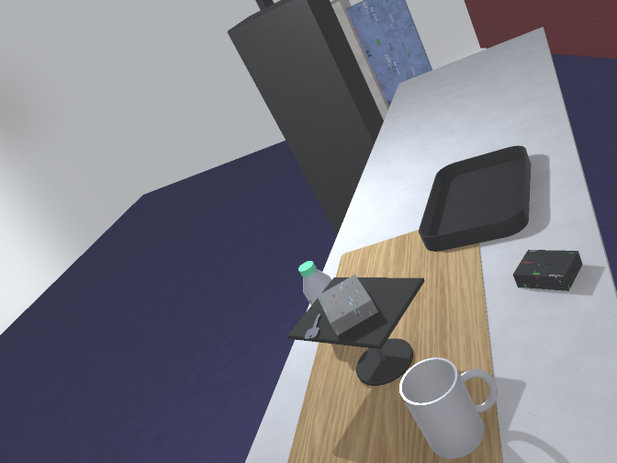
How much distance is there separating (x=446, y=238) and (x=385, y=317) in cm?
34.3

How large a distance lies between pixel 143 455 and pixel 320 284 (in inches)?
79.44

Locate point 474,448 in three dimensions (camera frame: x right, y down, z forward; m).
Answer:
(0.209, 0.274, 0.702)

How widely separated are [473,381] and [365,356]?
203 mm

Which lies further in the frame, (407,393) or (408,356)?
(408,356)

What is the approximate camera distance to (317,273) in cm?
101.6

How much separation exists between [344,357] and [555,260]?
0.39 m

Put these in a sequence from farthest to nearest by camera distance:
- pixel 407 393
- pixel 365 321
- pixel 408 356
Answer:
pixel 408 356
pixel 365 321
pixel 407 393

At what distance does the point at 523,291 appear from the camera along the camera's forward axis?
2.961ft

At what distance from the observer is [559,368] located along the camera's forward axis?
0.74m

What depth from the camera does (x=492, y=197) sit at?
1.19 m

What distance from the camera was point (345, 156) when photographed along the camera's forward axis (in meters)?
2.29

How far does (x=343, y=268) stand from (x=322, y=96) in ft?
3.63

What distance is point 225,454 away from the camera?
7.759 feet

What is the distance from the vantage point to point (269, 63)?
7.075 ft

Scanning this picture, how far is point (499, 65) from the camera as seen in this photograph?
1889 millimetres

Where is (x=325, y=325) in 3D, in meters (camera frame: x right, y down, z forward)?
(0.026, 0.144, 0.865)

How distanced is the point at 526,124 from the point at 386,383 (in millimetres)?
859

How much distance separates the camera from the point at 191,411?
2738mm

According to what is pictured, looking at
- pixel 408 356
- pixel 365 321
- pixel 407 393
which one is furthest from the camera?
pixel 408 356

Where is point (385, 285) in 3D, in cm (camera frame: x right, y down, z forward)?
(12.0, 8.4, 87.9)

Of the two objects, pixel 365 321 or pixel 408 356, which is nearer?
pixel 365 321
